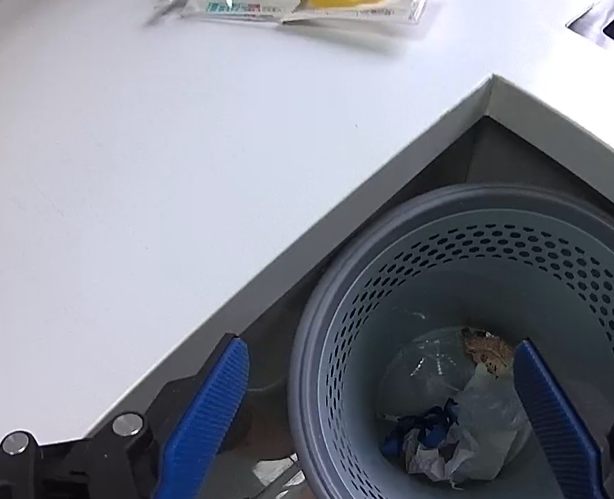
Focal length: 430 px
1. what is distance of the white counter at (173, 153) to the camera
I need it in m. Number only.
0.237
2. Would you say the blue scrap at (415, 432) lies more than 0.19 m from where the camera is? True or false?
True
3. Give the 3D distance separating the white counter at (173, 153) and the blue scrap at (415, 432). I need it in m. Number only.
0.339
